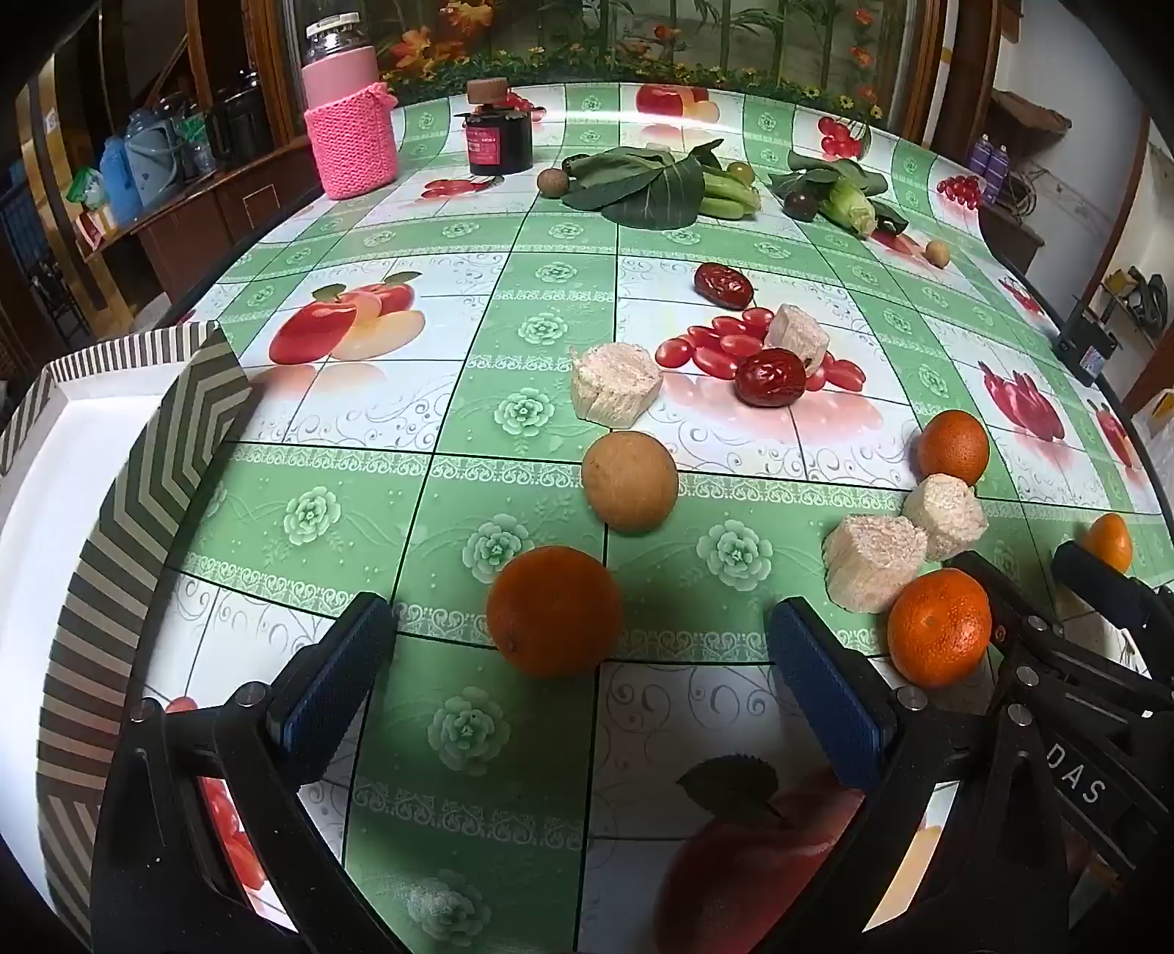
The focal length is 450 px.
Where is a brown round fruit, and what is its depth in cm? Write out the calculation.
Pixel: (629, 481)
Opposite edges: (629, 431), (629, 532)
Apparent size = 532 - 431 = 101 px
Real size ≈ 2.7 cm
Depth = focal length · real size / apparent size = 450 · 2.7 / 101 = 12.0 cm
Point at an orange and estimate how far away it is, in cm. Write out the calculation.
Pixel: (555, 611)
Opposite edges: (486, 611), (621, 611)
Apparent size = 621 - 486 = 135 px
Real size ≈ 3.0 cm
Depth = focal length · real size / apparent size = 450 · 3.0 / 135 = 10.0 cm
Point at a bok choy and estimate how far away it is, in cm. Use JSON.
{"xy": [852, 206], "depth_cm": 25.9}
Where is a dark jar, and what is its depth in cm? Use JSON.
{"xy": [500, 136], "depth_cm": 28.7}
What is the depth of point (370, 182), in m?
0.31
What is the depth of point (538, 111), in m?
0.38
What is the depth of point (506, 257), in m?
0.22
